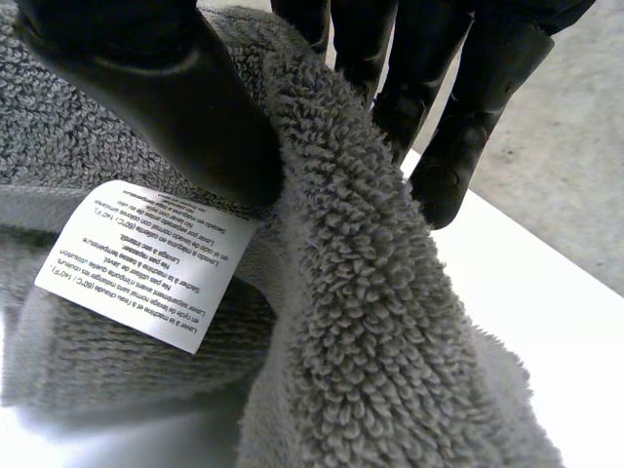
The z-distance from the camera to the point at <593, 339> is 13.6 in.
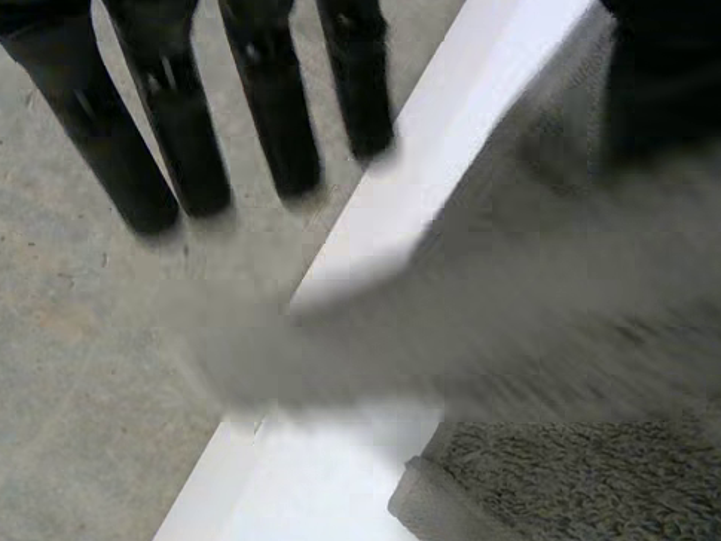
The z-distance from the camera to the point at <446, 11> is 23.0 in.
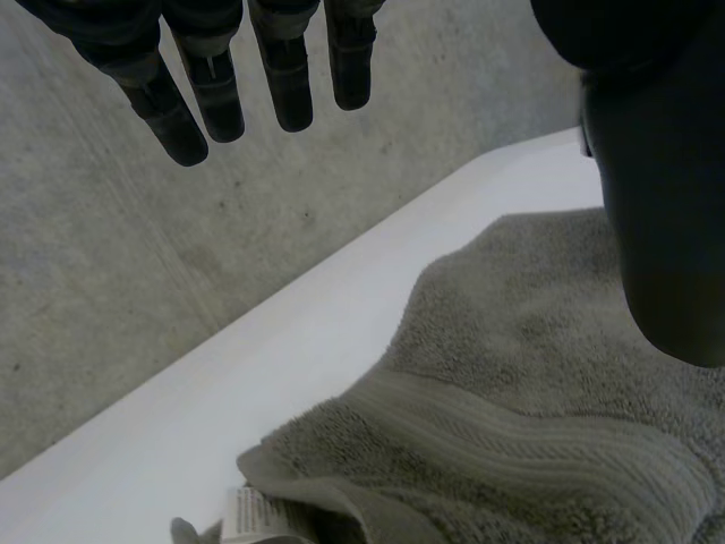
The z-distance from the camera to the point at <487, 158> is 34.3 in.
